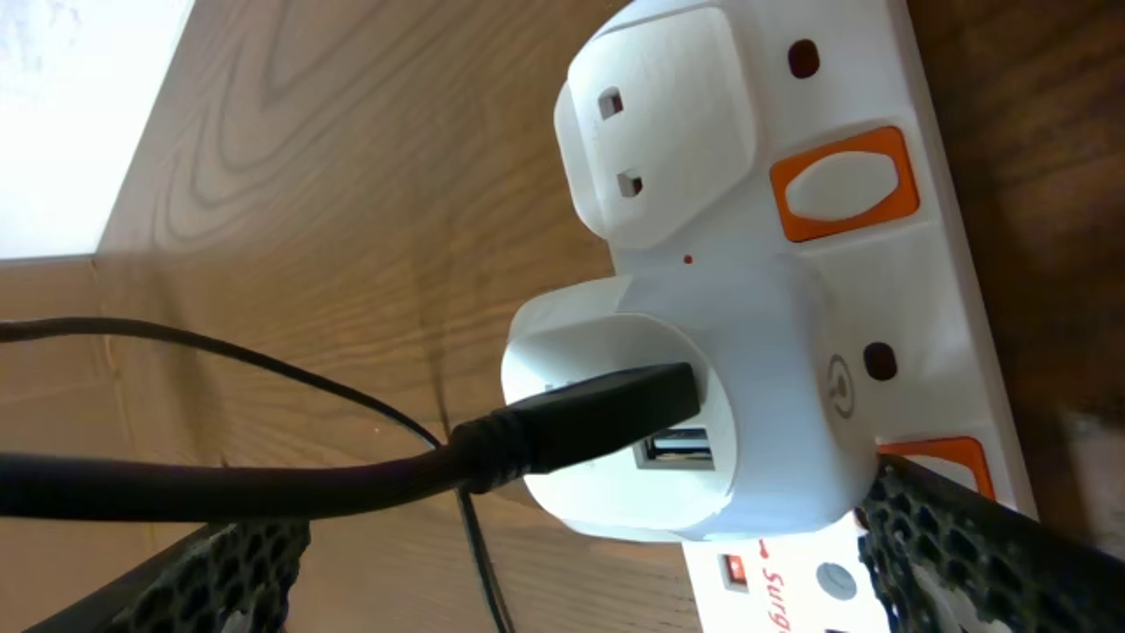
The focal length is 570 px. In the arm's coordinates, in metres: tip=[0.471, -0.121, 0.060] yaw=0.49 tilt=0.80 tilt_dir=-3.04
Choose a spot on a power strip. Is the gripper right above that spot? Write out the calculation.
Power strip: at (747, 125)
Where the gripper would land: (599, 500)
Error right in the image: about 0.011 m
Error up in the image: about 0.067 m
Image right, in the arm's axes = (cos(yaw), sin(yaw)) = (cos(0.49), sin(0.49)) = (0.882, 0.471)
Image up, in the arm's axes = (-sin(yaw), cos(yaw)) = (-0.471, 0.882)
Move = error right * image right + error up * image up = 0.011 * (0.882, 0.471) + 0.067 * (-0.471, 0.882) = (-0.022, 0.064) m
Goal = tip + move = (0.471, -0.121) + (-0.022, 0.064) = (0.449, -0.057) m
Distance to move = sqrt((-0.022)^2 + 0.064^2) = 0.068 m
Lined up (within 0.02 m)? 0.068 >= 0.02, so no
